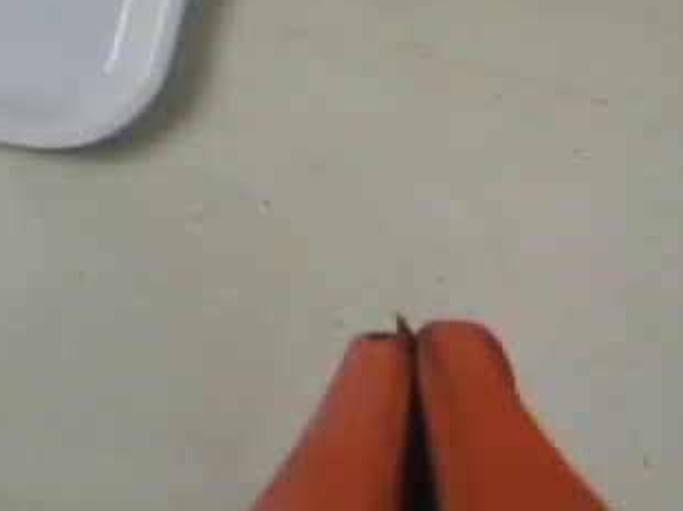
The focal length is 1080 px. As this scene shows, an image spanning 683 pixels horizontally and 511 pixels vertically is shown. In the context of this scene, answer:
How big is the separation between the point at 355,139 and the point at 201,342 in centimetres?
7.3

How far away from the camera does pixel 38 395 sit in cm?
31.5

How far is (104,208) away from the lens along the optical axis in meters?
0.32

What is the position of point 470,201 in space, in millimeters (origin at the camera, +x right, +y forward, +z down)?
(38, 319, -16)

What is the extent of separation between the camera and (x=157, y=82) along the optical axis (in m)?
0.31

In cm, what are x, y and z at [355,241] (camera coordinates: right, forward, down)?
(0.4, 31.8, -0.4)

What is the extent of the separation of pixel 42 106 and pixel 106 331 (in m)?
0.07

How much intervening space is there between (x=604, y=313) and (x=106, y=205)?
14.7 cm

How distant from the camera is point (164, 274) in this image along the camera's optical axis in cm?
31.7

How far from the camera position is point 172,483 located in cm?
31.3

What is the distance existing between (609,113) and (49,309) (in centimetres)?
17.2

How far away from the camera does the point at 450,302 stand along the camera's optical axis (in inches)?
12.45

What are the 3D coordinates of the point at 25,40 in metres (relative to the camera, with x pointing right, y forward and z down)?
(-0.092, 0.320, -0.063)

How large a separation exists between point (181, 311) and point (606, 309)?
122 mm

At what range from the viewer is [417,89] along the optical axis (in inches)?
12.66

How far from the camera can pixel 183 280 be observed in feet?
1.04

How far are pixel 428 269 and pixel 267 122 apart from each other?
0.211 ft

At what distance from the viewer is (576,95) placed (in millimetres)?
321
